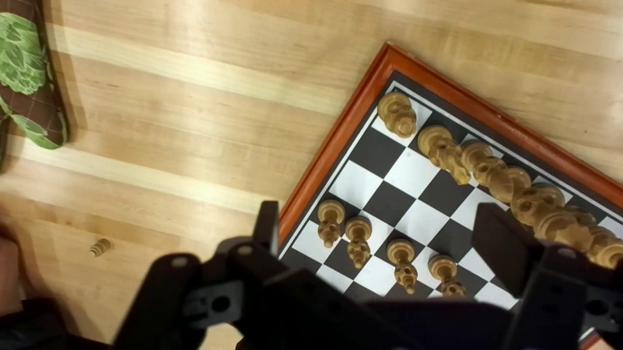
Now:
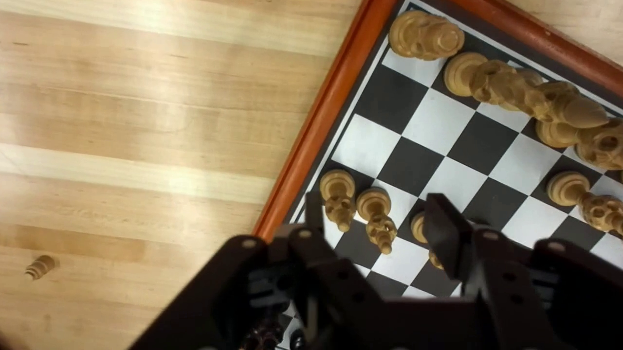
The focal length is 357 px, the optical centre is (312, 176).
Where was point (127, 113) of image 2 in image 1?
[181, 140]
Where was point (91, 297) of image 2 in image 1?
[134, 276]
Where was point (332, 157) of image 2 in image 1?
[329, 190]
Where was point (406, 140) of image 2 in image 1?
[387, 184]
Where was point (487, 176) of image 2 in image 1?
[449, 217]
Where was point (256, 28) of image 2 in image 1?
[282, 90]
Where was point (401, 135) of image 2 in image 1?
[383, 179]
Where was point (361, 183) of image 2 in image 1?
[350, 212]
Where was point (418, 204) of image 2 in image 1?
[394, 233]
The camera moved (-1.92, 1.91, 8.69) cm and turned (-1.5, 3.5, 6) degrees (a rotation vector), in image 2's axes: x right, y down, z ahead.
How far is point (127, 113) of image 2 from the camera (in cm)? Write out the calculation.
Match in image 1: (181, 140)
Lens distortion: small
Corrected for the turn = (181, 140) rotated by (1.5, -3.5, -6) degrees = (152, 145)
Disparity in y = 145 - 113 = 32 px
Pixels from centre = 145 - 176 = -31 px
Depth = (focal length * move down - pixels from centre * move ahead) / disparity = (357 * 1.91 - (-31) * 8.69) / 32 = (681.87 - (-269.39)) / 32 = 951.26 / 32 = 29.7 cm
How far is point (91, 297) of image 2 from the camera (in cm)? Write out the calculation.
Match in image 1: (134, 276)
Lens distortion: small
Corrected for the turn = (134, 276) rotated by (1.5, -3.5, -6) degrees = (119, 289)
Disparity in x = 119 - 91 = 28 px
Pixels from centre = 119 - 312 = -193 px
Depth = (focal length * move right - pixels from centre * move ahead) / disparity = (357 * (-1.92) - (-193) * 8.69) / 28 = (-685.44 - (-1677.17)) / 28 = 991.73 / 28 = 35.4 cm
